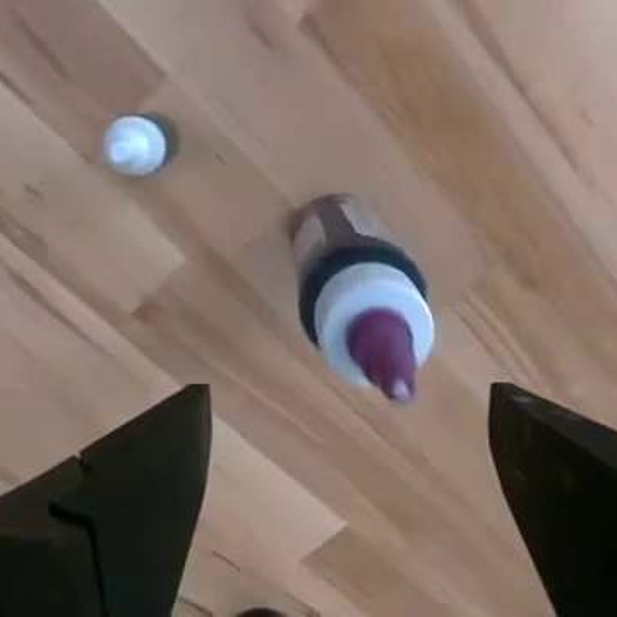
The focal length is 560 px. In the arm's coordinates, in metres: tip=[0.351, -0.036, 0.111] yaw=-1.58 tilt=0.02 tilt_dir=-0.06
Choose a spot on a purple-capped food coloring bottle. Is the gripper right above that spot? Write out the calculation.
Purple-capped food coloring bottle: pixel (365, 309)
Where the gripper would land: (345, 363)
Error right in the image ≈ 0.005 m
Error up in the image ≈ 0.012 m
Image right, in the arm's axes = (cos(yaw), sin(yaw)) = (cos(-1.58), sin(-1.58)) = (-0.009, -1.000)
Image up, in the arm's axes = (-sin(yaw), cos(yaw)) = (1.000, -0.009)
Move = error right * image right + error up * image up = 0.005 * (-0.009, -1.000) + 0.012 * (1.000, -0.009) = (0.012, -0.005) m
Target = tip + move = (0.351, -0.036) + (0.012, -0.005) = (0.363, -0.041) m
Distance to move = sqrt(0.012^2 + (-0.005)^2) = 0.013 m
Lined up (within 0.02 m)? 0.013 < 0.02, so yes
